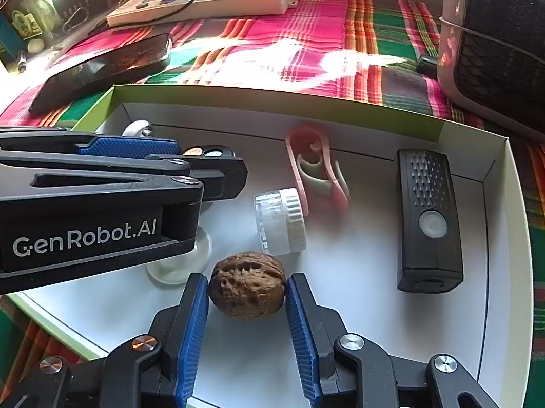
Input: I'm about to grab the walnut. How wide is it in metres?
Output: Somewhere near 0.028 m.
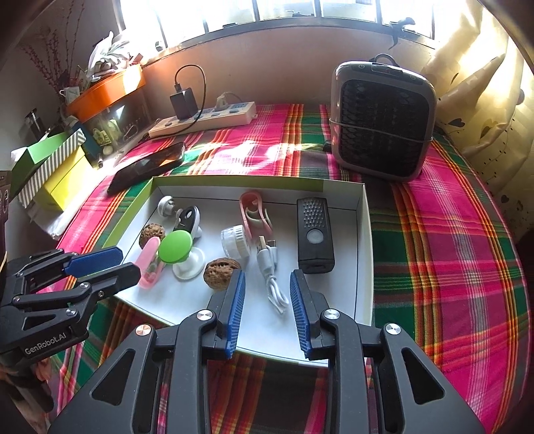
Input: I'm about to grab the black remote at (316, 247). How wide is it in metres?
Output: Somewhere near 0.026 m.
